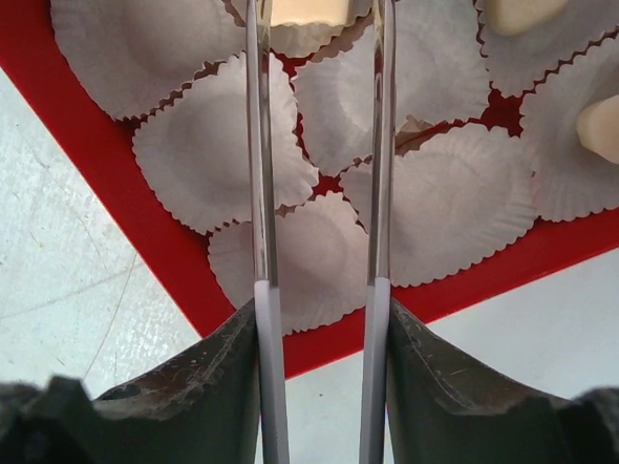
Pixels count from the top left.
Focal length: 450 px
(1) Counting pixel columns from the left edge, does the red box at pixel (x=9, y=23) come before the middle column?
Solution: yes
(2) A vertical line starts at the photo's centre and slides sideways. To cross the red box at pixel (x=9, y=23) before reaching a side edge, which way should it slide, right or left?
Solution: left
